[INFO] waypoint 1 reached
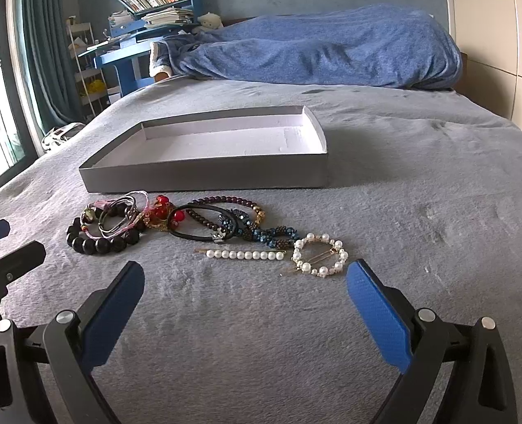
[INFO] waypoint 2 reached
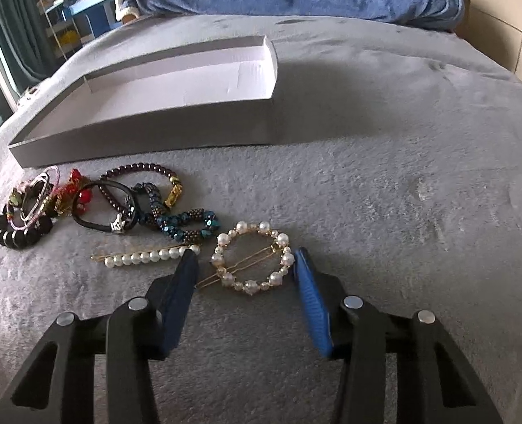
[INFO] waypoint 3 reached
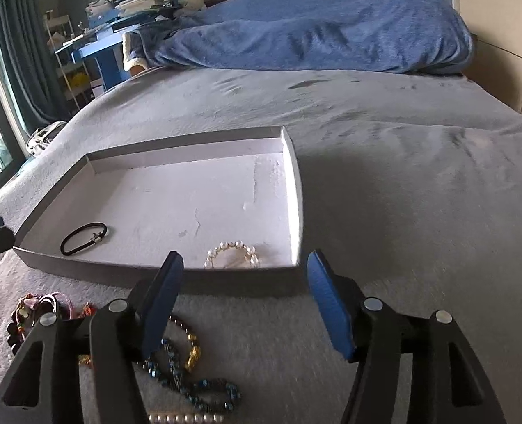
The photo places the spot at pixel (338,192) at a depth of 24.1 cm.
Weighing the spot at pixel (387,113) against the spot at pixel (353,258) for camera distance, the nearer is the spot at pixel (353,258).
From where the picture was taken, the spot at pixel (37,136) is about 116.0 cm away.
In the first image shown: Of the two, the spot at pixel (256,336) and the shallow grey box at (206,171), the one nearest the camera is the spot at pixel (256,336).
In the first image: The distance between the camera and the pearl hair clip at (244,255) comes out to 17.8 cm.
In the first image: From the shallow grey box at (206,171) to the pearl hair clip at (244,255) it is 10.2 cm.
